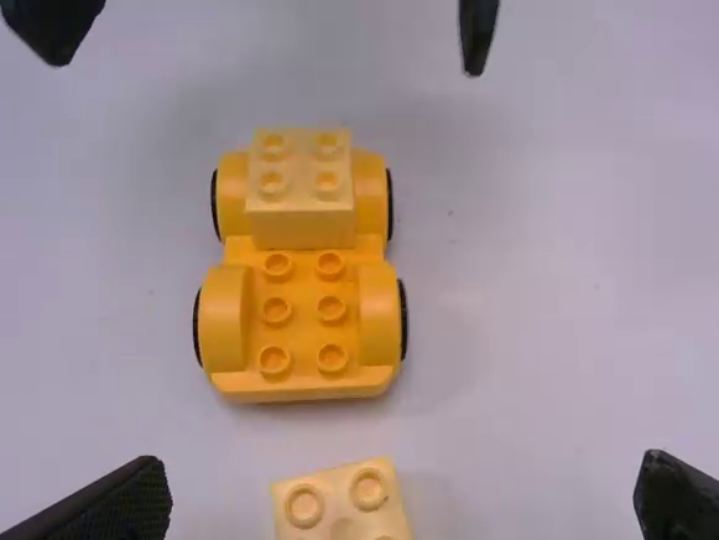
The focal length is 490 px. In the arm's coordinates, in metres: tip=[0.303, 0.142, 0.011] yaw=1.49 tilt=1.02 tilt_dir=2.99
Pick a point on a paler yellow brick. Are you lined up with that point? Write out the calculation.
Paler yellow brick: at (300, 188)
Spot straight below the gripper: (387, 508)
Error right in the image: about -0.029 m
Error up in the image: about 0.086 m
Image right, in the arm's axes = (cos(yaw), sin(yaw)) = (cos(1.49), sin(1.49)) = (0.081, 0.997)
Image up, in the arm's axes = (-sin(yaw), cos(yaw)) = (-0.997, 0.081)
Move = error right * image right + error up * image up = -0.029 * (0.081, 0.997) + 0.086 * (-0.997, 0.081) = (-0.088, -0.022) m
Goal = tip + move = (0.303, 0.142) + (-0.088, -0.022) = (0.215, 0.120) m
Distance to move = sqrt((-0.088)^2 + (-0.022)^2) = 0.091 m
Lined up (within 0.02 m)? 0.091 >= 0.02, so no
